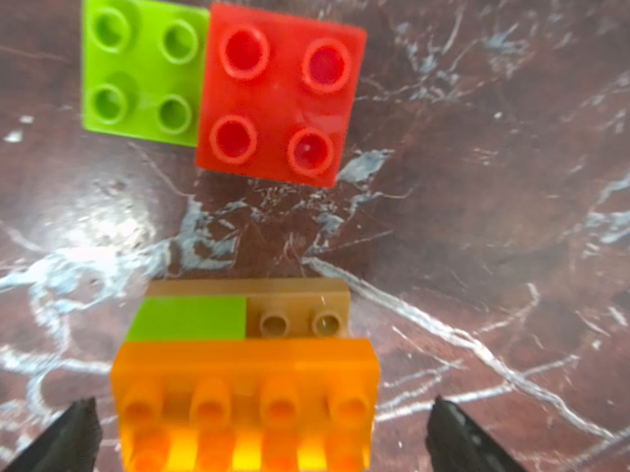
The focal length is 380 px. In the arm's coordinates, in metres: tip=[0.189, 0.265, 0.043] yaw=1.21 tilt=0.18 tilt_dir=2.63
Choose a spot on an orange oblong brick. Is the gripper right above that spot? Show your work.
Orange oblong brick: pixel (244, 369)
Spot straight below the gripper: (262, 419)
Error right in the picture ≈ -0.004 m
Error up in the picture ≈ 0.014 m
Picture right, in the arm's axes = (cos(yaw), sin(yaw)) = (cos(1.21), sin(1.21)) = (0.353, 0.936)
Picture up, in the arm's axes = (-sin(yaw), cos(yaw)) = (-0.936, 0.353)
Move = error right × picture right + error up × picture up = -0.004 × (0.353, 0.936) + 0.014 × (-0.936, 0.353) = (-0.015, 0.001) m
Target = tip + move = (0.189, 0.265) + (-0.015, 0.001) = (0.174, 0.266) m
Length of the move = √((-0.015)² + 0.001²) = 0.015 m
Lined up (within 0.02 m)? 0.015 < 0.02, so yes
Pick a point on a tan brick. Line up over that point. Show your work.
Tan brick: pixel (300, 322)
Spot straight below the gripper: (262, 419)
Error right in the picture ≈ 0.012 m
Error up in the picture ≈ 0.011 m
Picture right, in the arm's axes = (cos(yaw), sin(yaw)) = (cos(1.21), sin(1.21)) = (0.353, 0.936)
Picture up, in the arm's axes = (-sin(yaw), cos(yaw)) = (-0.936, 0.353)
Move = error right × picture right + error up × picture up = 0.012 × (0.353, 0.936) + 0.011 × (-0.936, 0.353) = (-0.006, 0.015) m
Target = tip + move = (0.189, 0.265) + (-0.006, 0.015) = (0.183, 0.280) m
Length of the move = √((-0.006)² + 0.015²) = 0.016 m
Already lined up (within 0.02 m)? 0.016 < 0.02, so yes
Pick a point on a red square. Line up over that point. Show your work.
Red square: pixel (283, 93)
Spot straight below the gripper: (262, 419)
Error right in the picture ≈ 0.003 m
Error up in the picture ≈ 0.073 m
Picture right, in the arm's axes = (cos(yaw), sin(yaw)) = (cos(1.21), sin(1.21)) = (0.353, 0.936)
Picture up, in the arm's axes = (-sin(yaw), cos(yaw)) = (-0.936, 0.353)
Move = error right × picture right + error up × picture up = 0.003 × (0.353, 0.936) + 0.073 × (-0.936, 0.353) = (-0.067, 0.029) m
Target = tip + move = (0.189, 0.265) + (-0.067, 0.029) = (0.122, 0.294) m
Length of the move = √((-0.067)² + 0.029²) = 0.073 m
Already lined up (within 0.02 m)? 0.073 ≥ 0.02, so no
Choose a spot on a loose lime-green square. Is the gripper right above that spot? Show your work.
Loose lime-green square: pixel (138, 65)
Spot straight below the gripper: (262, 419)
Error right in the picture ≈ -0.031 m
Error up in the picture ≈ 0.079 m
Picture right, in the arm's axes = (cos(yaw), sin(yaw)) = (cos(1.21), sin(1.21)) = (0.353, 0.936)
Picture up, in the arm's axes = (-sin(yaw), cos(yaw)) = (-0.936, 0.353)
Move = error right × picture right + error up × picture up = -0.031 × (0.353, 0.936) + 0.079 × (-0.936, 0.353) = (-0.085, -0.001) m
Target = tip + move = (0.189, 0.265) + (-0.085, -0.001) = (0.104, 0.264) m
Length of the move = √((-0.085)² + (-0.001)²) = 0.085 m
Lined up (within 0.02 m)? 0.085 ≥ 0.02, so no
